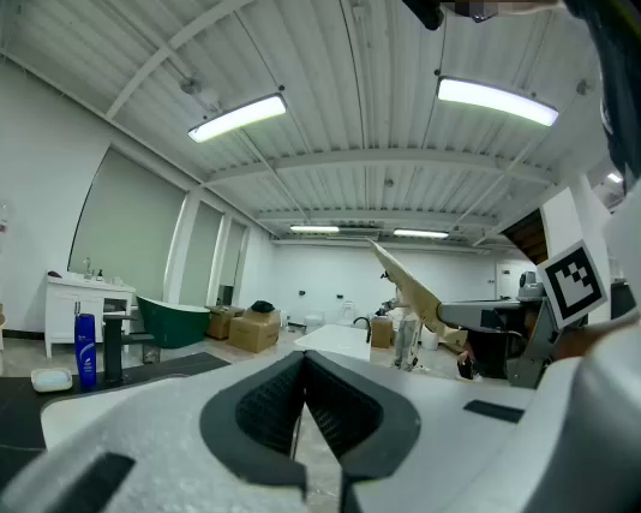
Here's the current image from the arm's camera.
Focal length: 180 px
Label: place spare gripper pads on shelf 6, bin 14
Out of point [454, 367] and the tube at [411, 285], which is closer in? the tube at [411, 285]
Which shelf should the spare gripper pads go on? Shelf 6
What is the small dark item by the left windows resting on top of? A cardboard box
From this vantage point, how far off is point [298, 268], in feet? 17.1 feet
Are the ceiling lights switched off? No, they're on
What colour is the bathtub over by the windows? Dark green
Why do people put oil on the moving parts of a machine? Oil reduces friction, so the parts move smoothly and wear out more slowly.
